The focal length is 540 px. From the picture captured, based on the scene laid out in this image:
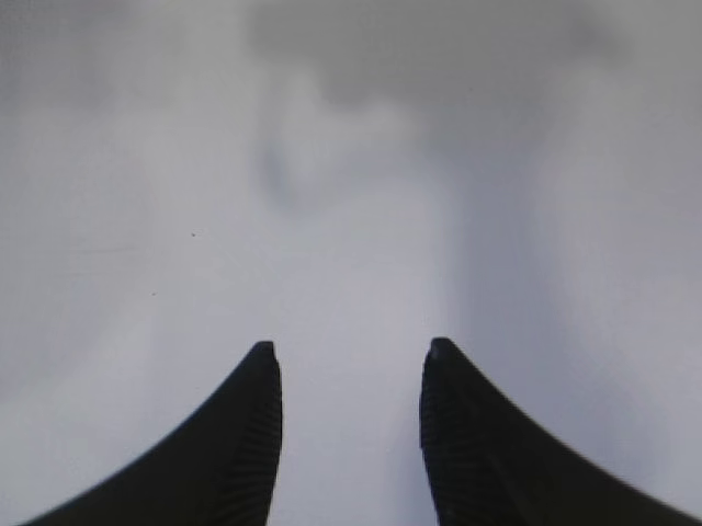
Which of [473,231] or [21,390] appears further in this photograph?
[21,390]

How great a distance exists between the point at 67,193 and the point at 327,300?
0.16 metres

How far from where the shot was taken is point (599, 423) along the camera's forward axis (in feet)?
0.99

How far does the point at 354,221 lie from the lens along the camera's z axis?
294 millimetres

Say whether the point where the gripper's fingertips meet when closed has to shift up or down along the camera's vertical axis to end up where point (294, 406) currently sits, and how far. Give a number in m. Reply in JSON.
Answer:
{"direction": "down", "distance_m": 0.071}

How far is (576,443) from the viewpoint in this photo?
0.31m

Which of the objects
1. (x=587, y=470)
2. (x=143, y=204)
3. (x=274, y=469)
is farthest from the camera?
(x=143, y=204)

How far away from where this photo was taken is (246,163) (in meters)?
0.29

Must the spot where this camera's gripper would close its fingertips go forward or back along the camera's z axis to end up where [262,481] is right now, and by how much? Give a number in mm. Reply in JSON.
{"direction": "back", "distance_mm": 22}

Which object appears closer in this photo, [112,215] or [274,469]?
[274,469]

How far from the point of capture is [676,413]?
0.976ft

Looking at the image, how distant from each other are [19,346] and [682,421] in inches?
15.16

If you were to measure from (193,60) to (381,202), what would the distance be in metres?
0.12

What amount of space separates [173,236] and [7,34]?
0.458 feet

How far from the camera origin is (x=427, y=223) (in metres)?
0.29

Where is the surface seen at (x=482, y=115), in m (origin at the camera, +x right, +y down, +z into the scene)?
(0.066, -0.065, 0.278)

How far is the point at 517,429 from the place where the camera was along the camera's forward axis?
0.267ft

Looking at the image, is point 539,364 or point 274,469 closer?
point 274,469

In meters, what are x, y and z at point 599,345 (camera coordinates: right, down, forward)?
(0.133, 0.056, 0.294)

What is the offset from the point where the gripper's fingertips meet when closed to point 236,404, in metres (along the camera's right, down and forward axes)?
(-0.018, 0.001, -0.032)

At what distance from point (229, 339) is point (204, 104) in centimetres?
13.3

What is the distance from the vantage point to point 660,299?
28.7 centimetres

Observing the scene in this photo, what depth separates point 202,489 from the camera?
0.07 metres

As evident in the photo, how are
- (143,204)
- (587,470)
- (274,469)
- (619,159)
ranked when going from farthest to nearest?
1. (143,204)
2. (619,159)
3. (274,469)
4. (587,470)

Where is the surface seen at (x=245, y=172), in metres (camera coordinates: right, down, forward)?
(-0.059, -0.038, 0.295)

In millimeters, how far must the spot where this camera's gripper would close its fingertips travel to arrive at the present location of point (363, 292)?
180

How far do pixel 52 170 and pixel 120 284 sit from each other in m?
0.07
